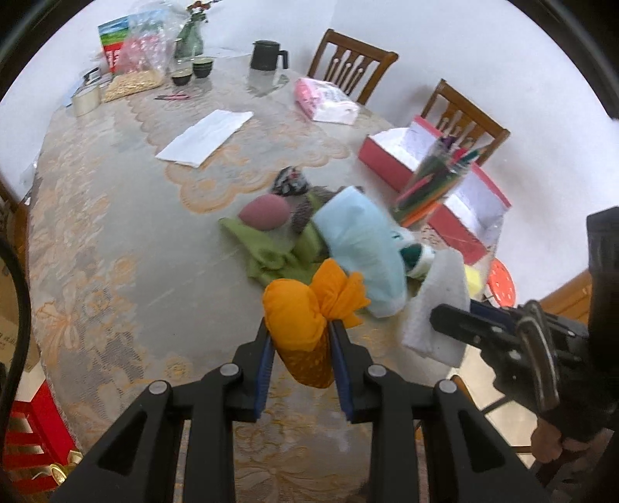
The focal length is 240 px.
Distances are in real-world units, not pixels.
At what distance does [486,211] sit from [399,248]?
31.8 centimetres

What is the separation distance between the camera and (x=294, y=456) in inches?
6.22

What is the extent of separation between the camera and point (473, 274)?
0.212 meters

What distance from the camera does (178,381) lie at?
0.556ft

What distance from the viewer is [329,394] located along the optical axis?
194mm

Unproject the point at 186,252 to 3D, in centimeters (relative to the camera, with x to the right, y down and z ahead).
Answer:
(-11.9, -1.3, 23.0)

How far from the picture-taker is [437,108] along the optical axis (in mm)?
807

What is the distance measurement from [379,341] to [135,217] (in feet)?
1.031

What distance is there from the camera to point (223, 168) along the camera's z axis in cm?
30.1

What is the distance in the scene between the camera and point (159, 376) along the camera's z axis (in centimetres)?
16.6

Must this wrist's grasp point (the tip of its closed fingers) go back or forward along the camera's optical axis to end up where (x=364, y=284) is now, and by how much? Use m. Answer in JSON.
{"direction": "forward", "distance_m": 0.089}

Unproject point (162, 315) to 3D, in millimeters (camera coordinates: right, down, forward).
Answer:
(-129, 48, 193)

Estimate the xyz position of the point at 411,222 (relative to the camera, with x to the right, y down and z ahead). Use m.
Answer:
(0.160, -0.060, 0.308)

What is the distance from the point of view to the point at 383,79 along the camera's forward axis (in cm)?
96.6

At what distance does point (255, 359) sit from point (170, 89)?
670 millimetres

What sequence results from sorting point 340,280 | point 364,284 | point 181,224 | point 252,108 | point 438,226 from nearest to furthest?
1. point 340,280
2. point 364,284
3. point 181,224
4. point 438,226
5. point 252,108

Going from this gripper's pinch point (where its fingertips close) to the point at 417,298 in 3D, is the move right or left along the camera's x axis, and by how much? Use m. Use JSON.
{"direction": "right", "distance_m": 0.081}

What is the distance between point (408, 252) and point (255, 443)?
255 mm

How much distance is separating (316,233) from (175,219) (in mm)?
163

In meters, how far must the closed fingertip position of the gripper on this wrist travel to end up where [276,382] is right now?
0.094

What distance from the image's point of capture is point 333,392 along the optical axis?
0.641ft

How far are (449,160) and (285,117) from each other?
331mm

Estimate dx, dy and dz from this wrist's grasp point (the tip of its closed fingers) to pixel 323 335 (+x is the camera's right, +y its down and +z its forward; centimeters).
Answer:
(1.2, -0.1, -2.1)

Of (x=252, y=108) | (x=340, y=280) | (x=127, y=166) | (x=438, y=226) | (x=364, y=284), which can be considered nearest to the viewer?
(x=340, y=280)

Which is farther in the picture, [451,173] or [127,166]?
[127,166]

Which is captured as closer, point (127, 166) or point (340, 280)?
point (340, 280)

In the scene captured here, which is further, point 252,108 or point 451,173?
point 252,108
